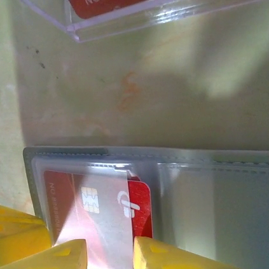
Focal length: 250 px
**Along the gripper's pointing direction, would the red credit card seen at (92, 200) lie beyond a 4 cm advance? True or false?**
false

